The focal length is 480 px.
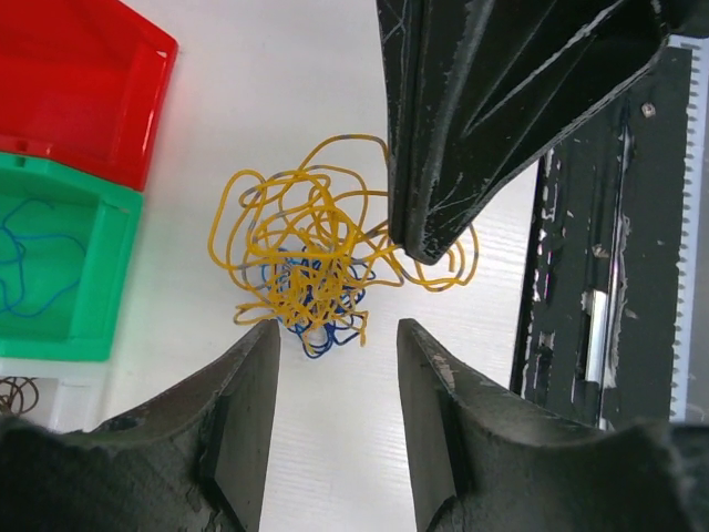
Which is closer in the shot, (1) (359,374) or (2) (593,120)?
(1) (359,374)

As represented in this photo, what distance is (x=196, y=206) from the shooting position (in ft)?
1.204

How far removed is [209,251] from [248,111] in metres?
0.116

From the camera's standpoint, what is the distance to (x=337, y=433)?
13.82 inches

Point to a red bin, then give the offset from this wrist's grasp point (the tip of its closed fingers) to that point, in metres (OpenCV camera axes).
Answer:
(21, 78), offset (-0.259, -0.168, 0.222)

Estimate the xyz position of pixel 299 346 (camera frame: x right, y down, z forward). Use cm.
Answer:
(-4.1, 6.0, 35.8)

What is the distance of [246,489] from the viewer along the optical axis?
3.70 inches

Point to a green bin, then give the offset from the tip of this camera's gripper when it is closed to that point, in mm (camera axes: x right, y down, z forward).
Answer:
(104, 272), offset (-164, -15, 170)

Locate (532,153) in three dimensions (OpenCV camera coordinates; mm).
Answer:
(47, -30, 127)

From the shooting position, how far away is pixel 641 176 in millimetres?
390

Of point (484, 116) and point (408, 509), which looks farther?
point (408, 509)

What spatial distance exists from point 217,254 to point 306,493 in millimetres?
188

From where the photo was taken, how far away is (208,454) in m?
0.068

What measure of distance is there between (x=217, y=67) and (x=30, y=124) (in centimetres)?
15.3

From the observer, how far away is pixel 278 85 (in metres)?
0.384

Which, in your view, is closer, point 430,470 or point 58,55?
point 430,470

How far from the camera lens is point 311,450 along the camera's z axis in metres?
0.348

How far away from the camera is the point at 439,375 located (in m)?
0.096

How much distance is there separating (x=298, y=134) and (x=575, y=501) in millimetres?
366
